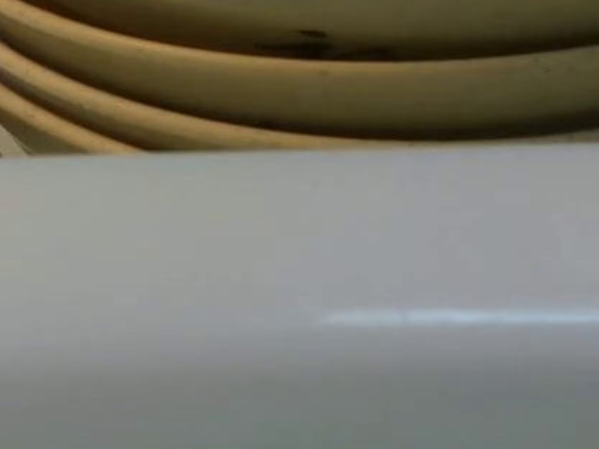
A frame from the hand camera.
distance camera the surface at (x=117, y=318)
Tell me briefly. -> The distance between the lens and the surface at (x=117, y=318) is 13.7 cm.
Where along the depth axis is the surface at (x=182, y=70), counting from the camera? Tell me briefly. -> Seen from the camera, the surface at (x=182, y=70) lies at a depth of 24.0 cm.
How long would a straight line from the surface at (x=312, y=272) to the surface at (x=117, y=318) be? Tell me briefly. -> Measured in 3D, the distance from the surface at (x=312, y=272) to the surface at (x=117, y=318) is 2.2 cm.
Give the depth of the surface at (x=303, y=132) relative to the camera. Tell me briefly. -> The surface at (x=303, y=132) sits 24.7 cm from the camera.
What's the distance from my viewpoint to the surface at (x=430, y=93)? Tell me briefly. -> The range from the camera to the surface at (x=430, y=93) is 24.0 cm.
